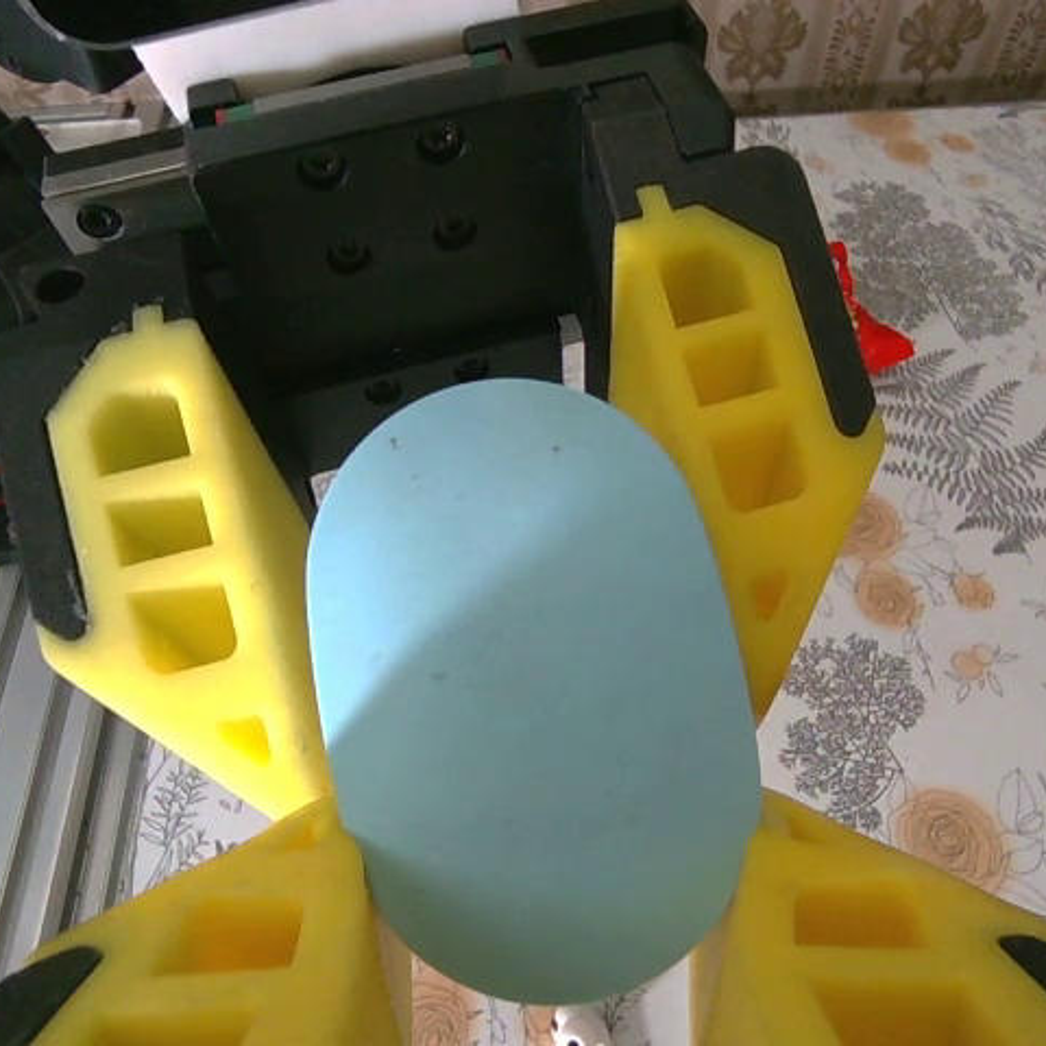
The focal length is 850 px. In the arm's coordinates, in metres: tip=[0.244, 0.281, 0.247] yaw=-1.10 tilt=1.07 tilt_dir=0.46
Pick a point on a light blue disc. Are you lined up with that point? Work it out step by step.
Light blue disc: at (537, 718)
Where the gripper would land if lowered vertically: (546, 846)
Error right in the picture: about -0.002 m
Error up in the picture: about 0.004 m
Picture right, in the arm's axes = (cos(yaw), sin(yaw)) = (cos(-1.10), sin(-1.10)) = (0.454, -0.891)
Picture up, in the arm's axes = (-sin(yaw), cos(yaw)) = (0.891, 0.454)
Move = error right * picture right + error up * picture up = -0.002 * (0.454, -0.891) + 0.004 * (0.891, 0.454) = (0.003, 0.004) m
New position = tip + move = (0.244, 0.281) + (0.003, 0.004) = (0.247, 0.285) m
Distance to move = sqrt(0.003^2 + 0.004^2) = 0.005 m
Lined up (within 0.02 m)? 0.005 < 0.02, so yes
